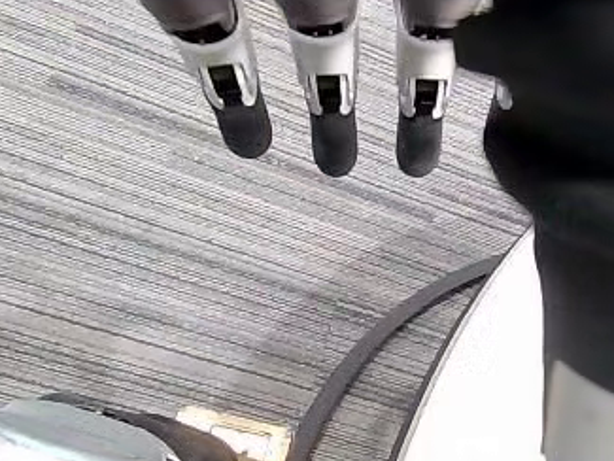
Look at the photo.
Of the pair point column 333, row 148 and point column 439, row 225, the one farther out is point column 439, row 225.
Looking through the camera, point column 127, row 55 is about 668 millimetres away.
Given point column 550, row 386 and point column 367, row 153, the farther one from the lens is point column 367, row 153.
Relative to the camera, point column 70, row 38 sits at a depth of 668 millimetres.
From where the picture was taken, point column 248, row 193 is about 631 millimetres away.
